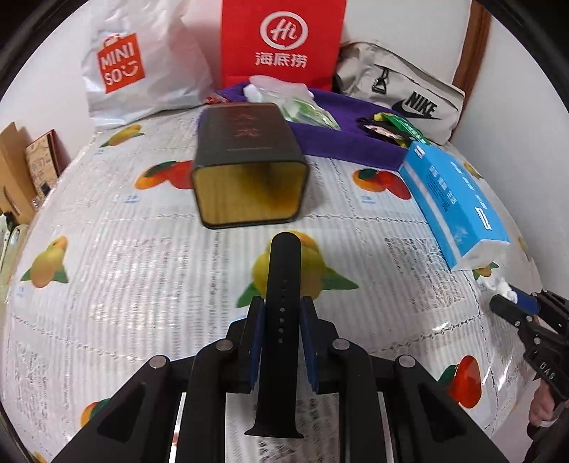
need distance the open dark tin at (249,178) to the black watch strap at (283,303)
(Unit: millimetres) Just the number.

82

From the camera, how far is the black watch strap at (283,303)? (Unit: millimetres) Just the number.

125

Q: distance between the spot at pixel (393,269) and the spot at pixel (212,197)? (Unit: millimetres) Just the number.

156

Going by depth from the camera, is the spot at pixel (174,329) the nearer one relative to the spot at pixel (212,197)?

yes

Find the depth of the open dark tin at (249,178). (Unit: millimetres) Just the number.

139

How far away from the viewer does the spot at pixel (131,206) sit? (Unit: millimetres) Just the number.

177

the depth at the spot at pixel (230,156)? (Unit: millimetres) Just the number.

130

